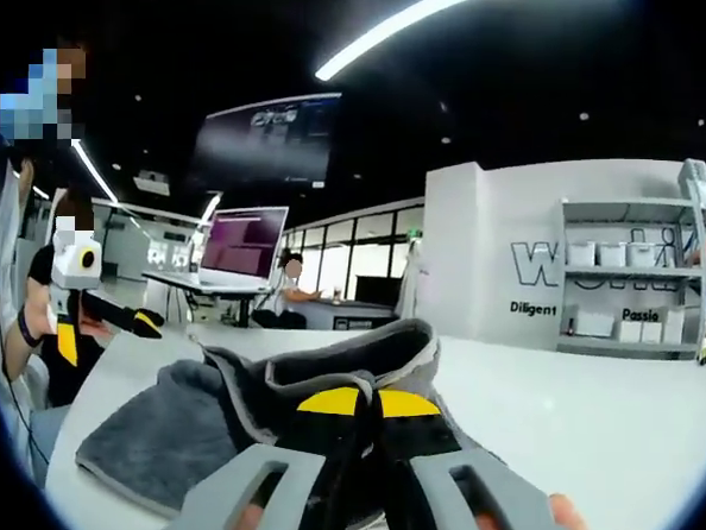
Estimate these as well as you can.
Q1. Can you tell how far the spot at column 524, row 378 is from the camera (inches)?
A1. 16.7 in

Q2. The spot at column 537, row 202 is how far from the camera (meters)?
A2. 2.152 m

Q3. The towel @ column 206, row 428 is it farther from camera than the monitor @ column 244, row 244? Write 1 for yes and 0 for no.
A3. 0

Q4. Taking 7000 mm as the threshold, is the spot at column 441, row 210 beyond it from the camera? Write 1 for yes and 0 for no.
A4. 0

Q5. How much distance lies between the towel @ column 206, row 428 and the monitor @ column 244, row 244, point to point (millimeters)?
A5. 664 mm

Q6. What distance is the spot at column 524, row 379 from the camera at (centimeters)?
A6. 41.5 cm

